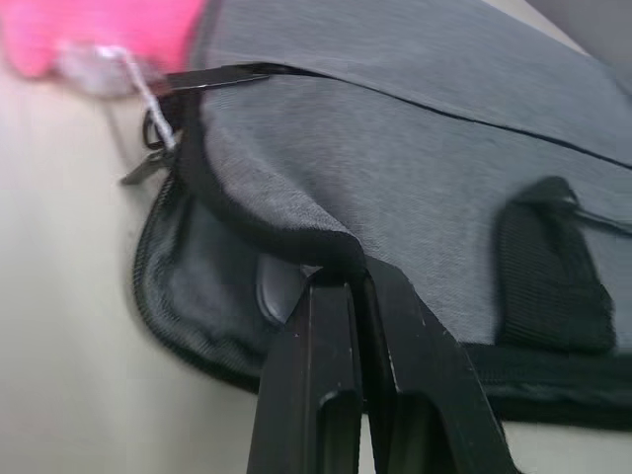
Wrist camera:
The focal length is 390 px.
- farther object (the spot at [482, 207] | the spot at [410, 234]): the spot at [482, 207]
- the spot at [195, 355] depth estimate: 11.1 cm
- deeper of the spot at [132, 168] and the spot at [108, 266]: the spot at [132, 168]
- depth of the spot at [581, 235]: 16.7 cm
- distance from camera to the spot at [590, 242]: 17.0 cm
